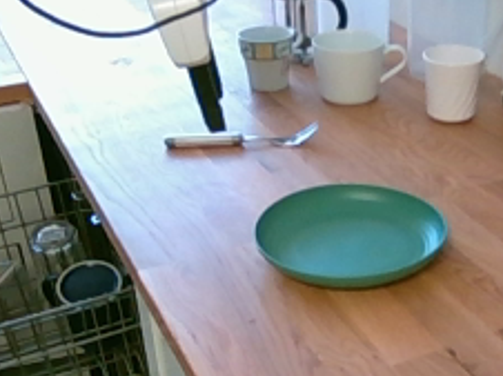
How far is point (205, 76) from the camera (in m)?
0.890
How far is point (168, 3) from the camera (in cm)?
80.7
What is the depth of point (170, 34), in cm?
81.9
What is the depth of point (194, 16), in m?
0.814
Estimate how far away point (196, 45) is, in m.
0.828
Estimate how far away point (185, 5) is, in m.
0.809
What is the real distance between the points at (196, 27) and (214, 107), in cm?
11.5
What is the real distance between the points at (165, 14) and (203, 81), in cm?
9.6
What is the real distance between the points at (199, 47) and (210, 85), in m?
0.073
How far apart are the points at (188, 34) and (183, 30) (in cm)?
0.6
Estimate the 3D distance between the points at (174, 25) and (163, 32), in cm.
1.3
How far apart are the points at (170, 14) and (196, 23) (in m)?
0.026
